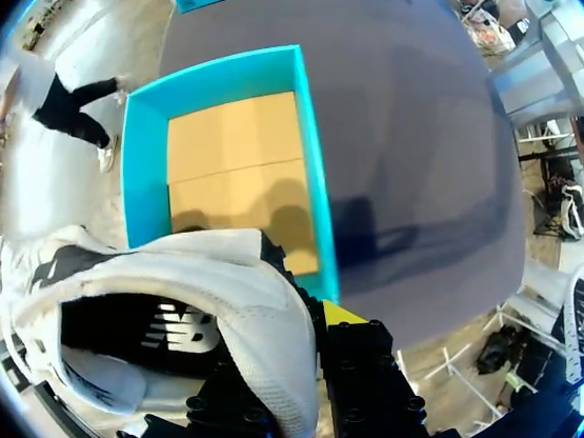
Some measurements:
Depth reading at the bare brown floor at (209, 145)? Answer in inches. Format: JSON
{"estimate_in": 15.6}

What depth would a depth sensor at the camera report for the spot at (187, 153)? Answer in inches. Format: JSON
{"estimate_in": 15.6}

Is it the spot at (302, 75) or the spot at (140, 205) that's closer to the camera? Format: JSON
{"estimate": "spot at (302, 75)"}

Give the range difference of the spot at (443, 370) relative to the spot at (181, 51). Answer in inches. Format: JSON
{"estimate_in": 32.4}

